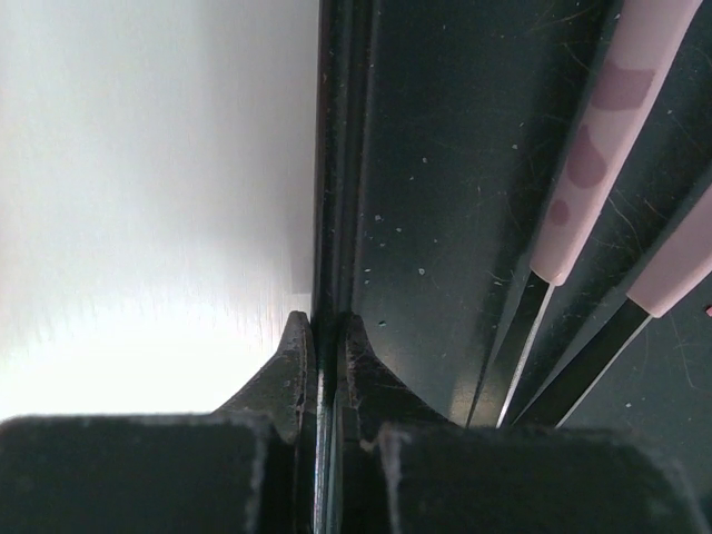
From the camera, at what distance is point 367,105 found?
0.426 feet

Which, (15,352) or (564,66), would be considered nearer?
(564,66)

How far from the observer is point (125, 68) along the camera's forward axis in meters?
0.12

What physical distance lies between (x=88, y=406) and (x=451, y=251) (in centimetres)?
13.6

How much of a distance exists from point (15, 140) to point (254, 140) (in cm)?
6.5

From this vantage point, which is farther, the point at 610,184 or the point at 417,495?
the point at 610,184

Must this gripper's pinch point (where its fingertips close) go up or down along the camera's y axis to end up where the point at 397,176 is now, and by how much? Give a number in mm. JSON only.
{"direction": "up", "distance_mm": 43}

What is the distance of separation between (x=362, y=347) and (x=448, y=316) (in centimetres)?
5.9

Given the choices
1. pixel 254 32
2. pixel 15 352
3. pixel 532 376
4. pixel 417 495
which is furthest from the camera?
pixel 532 376

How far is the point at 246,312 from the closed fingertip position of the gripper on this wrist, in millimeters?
29

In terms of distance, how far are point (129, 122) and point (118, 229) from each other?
3.2 cm

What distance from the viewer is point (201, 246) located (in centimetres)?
14.6

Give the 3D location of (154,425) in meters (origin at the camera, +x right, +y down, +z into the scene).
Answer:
(-0.014, 0.011, 0.033)

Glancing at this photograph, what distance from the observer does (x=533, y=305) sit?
16.3 cm

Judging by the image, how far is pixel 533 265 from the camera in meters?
0.15

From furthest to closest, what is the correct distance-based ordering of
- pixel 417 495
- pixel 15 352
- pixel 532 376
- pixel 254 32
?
1. pixel 532 376
2. pixel 15 352
3. pixel 254 32
4. pixel 417 495

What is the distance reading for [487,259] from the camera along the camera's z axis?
6.10 inches

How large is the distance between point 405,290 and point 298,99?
2.66 inches

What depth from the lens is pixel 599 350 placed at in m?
0.17

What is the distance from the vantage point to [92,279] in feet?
0.47

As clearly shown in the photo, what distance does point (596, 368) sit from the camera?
172 millimetres

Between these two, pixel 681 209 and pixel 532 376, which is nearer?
pixel 681 209

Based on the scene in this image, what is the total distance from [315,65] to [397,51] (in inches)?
0.88

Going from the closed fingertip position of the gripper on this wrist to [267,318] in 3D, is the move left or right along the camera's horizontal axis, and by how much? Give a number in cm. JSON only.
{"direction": "left", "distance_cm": 2.1}

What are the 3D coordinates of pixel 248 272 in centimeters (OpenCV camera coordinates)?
(-3.4, 0.2, 15.1)

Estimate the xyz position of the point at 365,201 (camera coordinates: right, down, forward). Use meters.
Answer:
(0.003, -0.019, 0.142)

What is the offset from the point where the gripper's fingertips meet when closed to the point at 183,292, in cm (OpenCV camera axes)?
(-4.7, -0.9, 0.2)
